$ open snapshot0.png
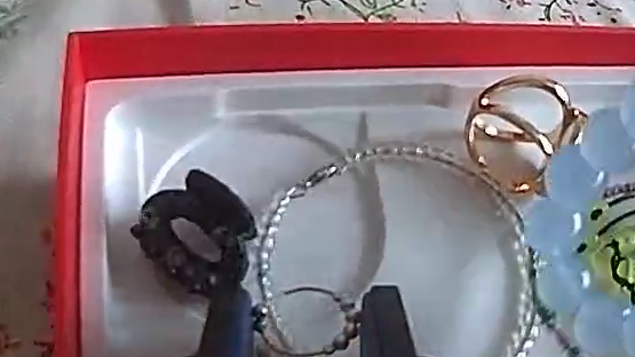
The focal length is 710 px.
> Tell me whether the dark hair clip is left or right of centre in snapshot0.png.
left
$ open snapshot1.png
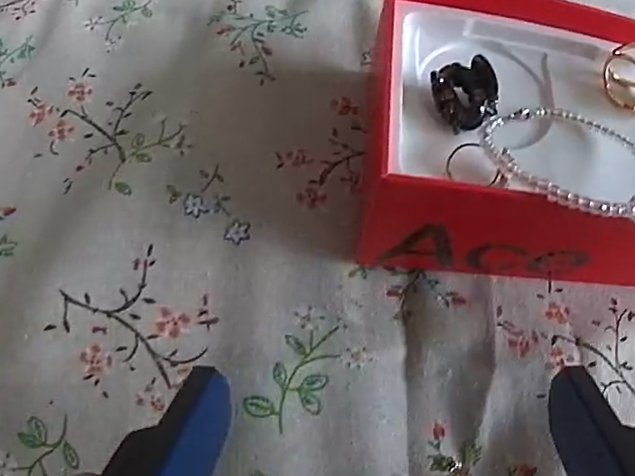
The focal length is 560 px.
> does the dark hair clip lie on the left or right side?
right
